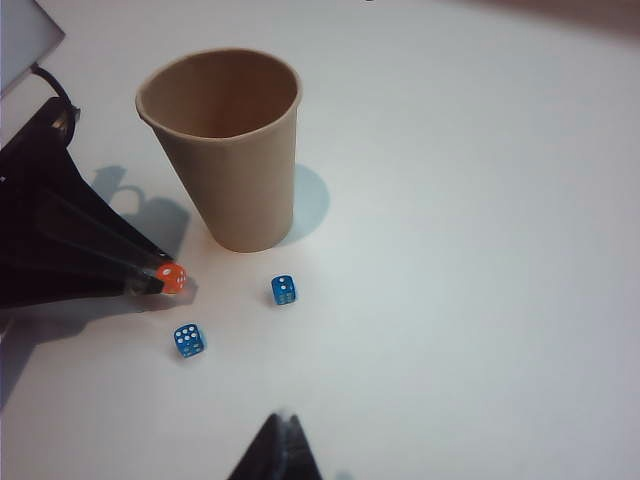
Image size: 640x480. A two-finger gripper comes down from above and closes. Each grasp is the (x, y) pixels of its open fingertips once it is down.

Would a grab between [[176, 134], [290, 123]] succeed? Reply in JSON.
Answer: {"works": false, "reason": "too_narrow"}

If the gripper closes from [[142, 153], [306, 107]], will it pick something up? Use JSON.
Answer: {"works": true}

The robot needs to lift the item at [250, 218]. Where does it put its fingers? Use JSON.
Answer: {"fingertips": [[144, 158], [315, 122]]}

